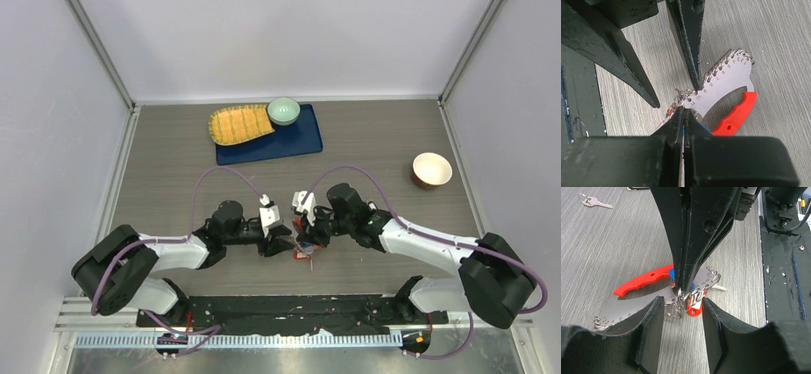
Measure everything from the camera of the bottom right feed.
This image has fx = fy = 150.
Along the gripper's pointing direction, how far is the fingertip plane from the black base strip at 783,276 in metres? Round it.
0.09
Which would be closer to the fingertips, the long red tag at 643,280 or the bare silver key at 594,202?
long red tag
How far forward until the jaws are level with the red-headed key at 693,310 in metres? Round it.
0.02
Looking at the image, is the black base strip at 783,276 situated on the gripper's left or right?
right
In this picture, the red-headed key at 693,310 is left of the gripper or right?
right
